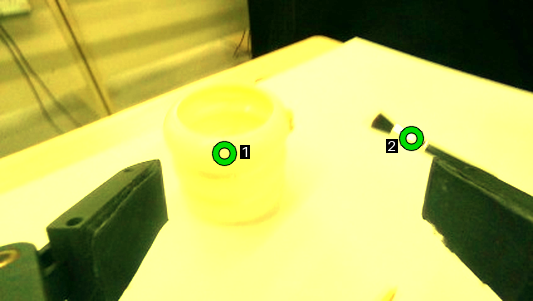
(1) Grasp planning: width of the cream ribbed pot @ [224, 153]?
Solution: 9.7 centimeters or so.
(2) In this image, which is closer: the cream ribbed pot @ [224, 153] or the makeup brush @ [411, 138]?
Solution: The cream ribbed pot is in front.
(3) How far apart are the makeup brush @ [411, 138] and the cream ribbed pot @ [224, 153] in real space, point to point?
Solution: 26.0 centimeters or so.
